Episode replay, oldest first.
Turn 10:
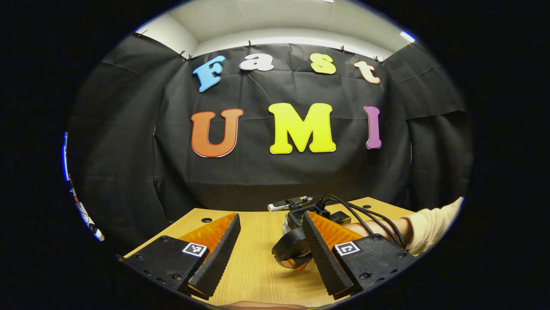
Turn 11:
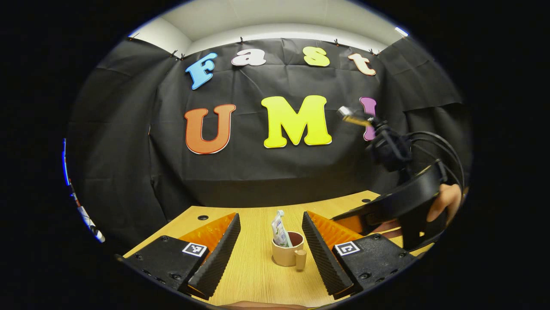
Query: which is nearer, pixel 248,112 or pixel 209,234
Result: Pixel 209,234.
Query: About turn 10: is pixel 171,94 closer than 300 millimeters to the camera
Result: No.
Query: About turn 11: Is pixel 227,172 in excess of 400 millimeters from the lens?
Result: Yes.
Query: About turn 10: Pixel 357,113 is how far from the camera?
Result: 680 millimeters.
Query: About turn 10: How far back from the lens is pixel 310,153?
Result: 677 millimeters.
